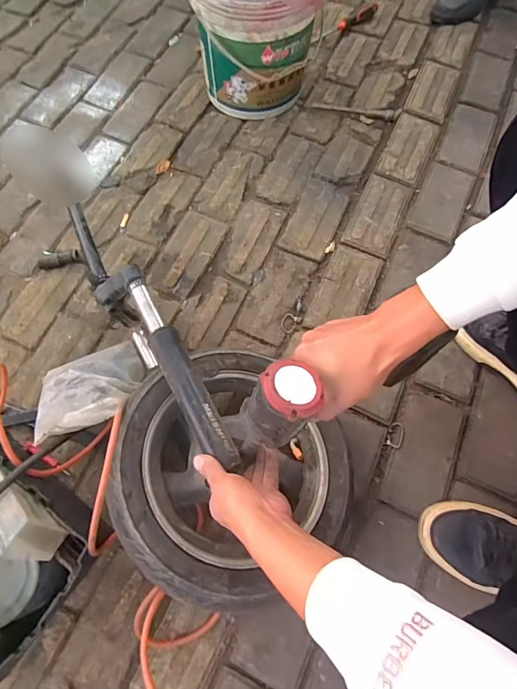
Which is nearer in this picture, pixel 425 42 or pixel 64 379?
pixel 64 379

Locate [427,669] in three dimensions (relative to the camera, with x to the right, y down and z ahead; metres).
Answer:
(0.109, 0.212, 0.280)

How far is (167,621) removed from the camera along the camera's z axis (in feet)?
1.93

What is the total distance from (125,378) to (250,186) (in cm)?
49.2

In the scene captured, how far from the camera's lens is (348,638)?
309 mm

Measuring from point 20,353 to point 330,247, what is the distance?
62.5 cm

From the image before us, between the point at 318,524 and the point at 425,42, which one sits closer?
the point at 318,524

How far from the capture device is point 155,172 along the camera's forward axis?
0.85 meters

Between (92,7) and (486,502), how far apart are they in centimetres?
144.3

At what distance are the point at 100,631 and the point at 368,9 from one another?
4.560ft

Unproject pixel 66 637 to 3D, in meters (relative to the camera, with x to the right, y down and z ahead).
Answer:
(-0.278, 0.420, 0.574)

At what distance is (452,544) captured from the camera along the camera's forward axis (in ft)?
1.97

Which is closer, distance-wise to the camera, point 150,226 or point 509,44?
point 150,226

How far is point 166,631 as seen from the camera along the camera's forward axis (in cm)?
58.3

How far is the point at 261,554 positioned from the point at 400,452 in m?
0.38

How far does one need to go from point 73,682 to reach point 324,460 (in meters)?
0.47

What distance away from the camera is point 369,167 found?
2.892 ft

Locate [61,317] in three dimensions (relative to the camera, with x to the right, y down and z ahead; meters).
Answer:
(-0.378, -0.053, 0.739)

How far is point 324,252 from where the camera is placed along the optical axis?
2.644ft

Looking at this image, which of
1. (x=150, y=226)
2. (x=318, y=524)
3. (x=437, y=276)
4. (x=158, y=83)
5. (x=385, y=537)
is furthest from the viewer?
(x=158, y=83)

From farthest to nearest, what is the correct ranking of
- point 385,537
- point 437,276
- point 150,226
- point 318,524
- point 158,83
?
1. point 158,83
2. point 150,226
3. point 385,537
4. point 318,524
5. point 437,276

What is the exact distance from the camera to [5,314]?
28.90 inches

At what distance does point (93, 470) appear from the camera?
2.140 ft
